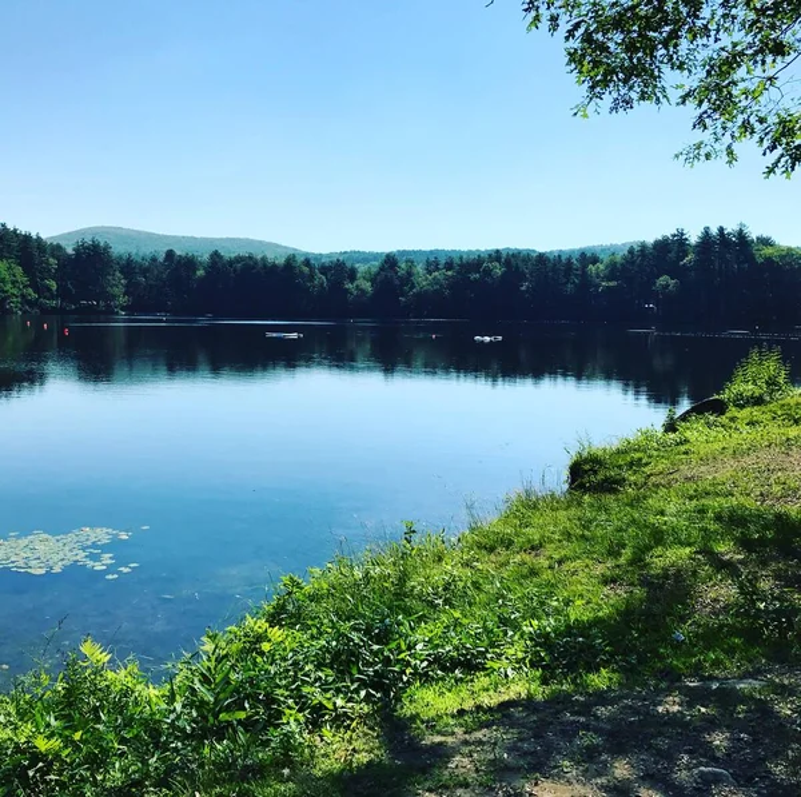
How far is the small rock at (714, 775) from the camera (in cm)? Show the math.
Edge pixels: (693, 775), (731, 776)
Real span ≈ 26.7 cm
Span in pixels = √((731 - 693)² + (776 - 775)²) = 38 px
Focal length ≈ 720 px
Distance = focal length · real span / span in pixels = 720 · 26.7 / 38 = 505.9 cm
